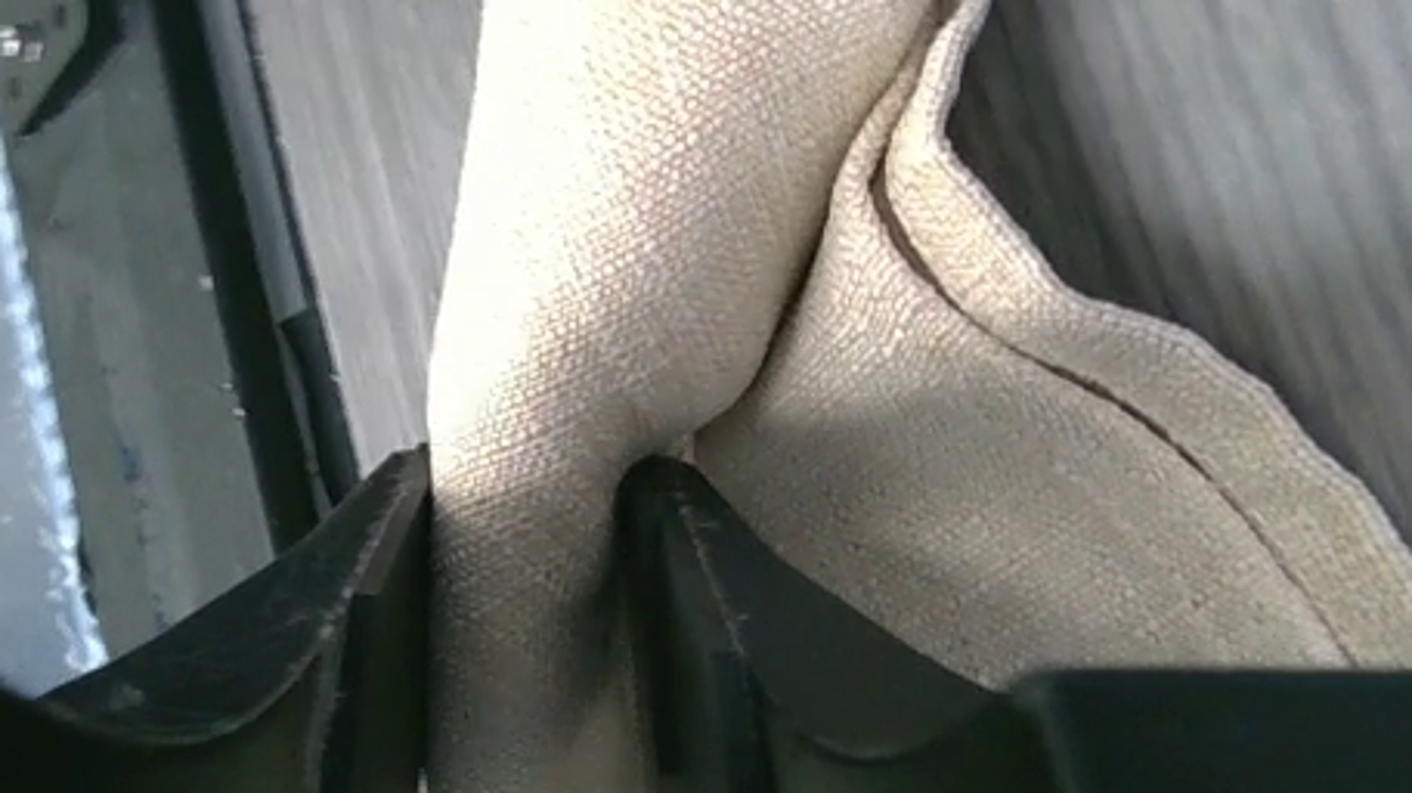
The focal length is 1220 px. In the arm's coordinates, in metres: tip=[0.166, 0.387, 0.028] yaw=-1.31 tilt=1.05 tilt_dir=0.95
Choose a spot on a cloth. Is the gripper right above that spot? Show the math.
Cloth: at (732, 252)
Where the gripper would land: (636, 472)
Gap right in the picture ≈ 0.034 m
Gap up in the picture ≈ 0.031 m
Picture right, in the arm's axes = (cos(yaw), sin(yaw)) = (cos(-1.31), sin(-1.31)) = (0.258, -0.966)
Picture up, in the arm's axes = (-sin(yaw), cos(yaw)) = (0.966, 0.258)
Move = gap right * picture right + gap up * picture up = 0.034 * (0.258, -0.966) + 0.031 * (0.966, 0.258) = (0.039, -0.025) m
Target = tip + move = (0.166, 0.387) + (0.039, -0.025) = (0.205, 0.362) m
Distance to move = sqrt(0.039^2 + (-0.025)^2) = 0.046 m
Lined up (within 0.02 m)? 0.046 >= 0.02, so no
